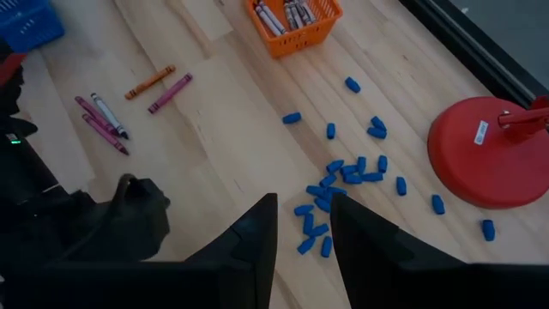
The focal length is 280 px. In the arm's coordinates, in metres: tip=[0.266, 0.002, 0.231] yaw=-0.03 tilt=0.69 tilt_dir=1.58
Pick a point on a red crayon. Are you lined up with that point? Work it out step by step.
Red crayon: at (101, 121)
Spot straight below the gripper: (292, 236)
Gap right in the picture ≈ -0.263 m
Gap up in the picture ≈ 0.152 m
Picture right, in the arm's axes = (cos(yaw), sin(yaw)) = (cos(-0.03), sin(-0.03)) = (1.000, -0.030)
Picture up, in the arm's axes = (-sin(yaw), cos(yaw)) = (0.030, 1.000)
Move = gap right * picture right + gap up * picture up = -0.263 * (1.000, -0.030) + 0.152 * (0.030, 1.000) = (-0.258, 0.160) m
Target = tip + move = (0.266, 0.002) + (-0.258, 0.160) = (0.008, 0.162) m
Length of the move = sqrt((-0.258)^2 + 0.160^2) = 0.304 m
Lined up (within 0.02 m)? 0.304 >= 0.02, so no
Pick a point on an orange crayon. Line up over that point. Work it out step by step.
Orange crayon: at (143, 86)
Spot straight below the gripper: (292, 236)
Gap right in the picture ≈ -0.211 m
Gap up in the picture ≈ 0.207 m
Picture right, in the arm's axes = (cos(yaw), sin(yaw)) = (cos(-0.03), sin(-0.03)) = (1.000, -0.030)
Picture up, in the arm's axes = (-sin(yaw), cos(yaw)) = (0.030, 1.000)
Move = gap right * picture right + gap up * picture up = -0.211 * (1.000, -0.030) + 0.207 * (0.030, 1.000) = (-0.205, 0.213) m
Target = tip + move = (0.266, 0.002) + (-0.205, 0.213) = (0.061, 0.215) m
Length of the move = sqrt((-0.205)^2 + 0.213^2) = 0.296 m
Lined up before moving (within 0.02 m)? 0.296 >= 0.02, so no
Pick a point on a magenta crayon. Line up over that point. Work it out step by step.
Magenta crayon: at (168, 94)
Spot straight below the gripper: (292, 236)
Gap right in the picture ≈ -0.173 m
Gap up in the picture ≈ 0.192 m
Picture right, in the arm's axes = (cos(yaw), sin(yaw)) = (cos(-0.03), sin(-0.03)) = (1.000, -0.030)
Picture up, in the arm's axes = (-sin(yaw), cos(yaw)) = (0.030, 1.000)
Move = gap right * picture right + gap up * picture up = -0.173 * (1.000, -0.030) + 0.192 * (0.030, 1.000) = (-0.167, 0.197) m
Target = tip + move = (0.266, 0.002) + (-0.167, 0.197) = (0.099, 0.199) m
Length of the move = sqrt((-0.167)^2 + 0.197^2) = 0.258 m
Lined up before moving (within 0.02 m)? 0.258 >= 0.02, so no
